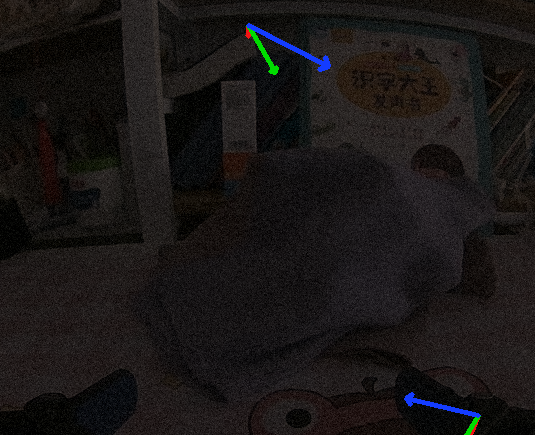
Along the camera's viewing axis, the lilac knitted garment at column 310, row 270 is 10.0 inches out.
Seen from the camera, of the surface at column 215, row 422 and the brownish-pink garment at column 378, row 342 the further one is the brownish-pink garment at column 378, row 342.
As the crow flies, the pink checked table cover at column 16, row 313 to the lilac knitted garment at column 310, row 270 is 10.5 inches.
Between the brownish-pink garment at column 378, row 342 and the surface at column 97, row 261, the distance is 12.7 inches.
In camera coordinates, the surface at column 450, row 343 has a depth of 9.6 inches.
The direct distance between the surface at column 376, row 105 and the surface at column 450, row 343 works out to 12.2 inches.
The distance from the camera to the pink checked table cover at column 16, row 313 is 12.0 inches.
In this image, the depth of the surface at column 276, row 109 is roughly 20.6 inches.
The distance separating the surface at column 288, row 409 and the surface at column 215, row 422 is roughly 1.6 inches.
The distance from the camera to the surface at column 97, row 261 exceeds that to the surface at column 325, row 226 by 5.6 inches.
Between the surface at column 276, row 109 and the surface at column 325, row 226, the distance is 11.4 inches.
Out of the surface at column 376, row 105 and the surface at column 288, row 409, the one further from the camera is the surface at column 376, row 105.
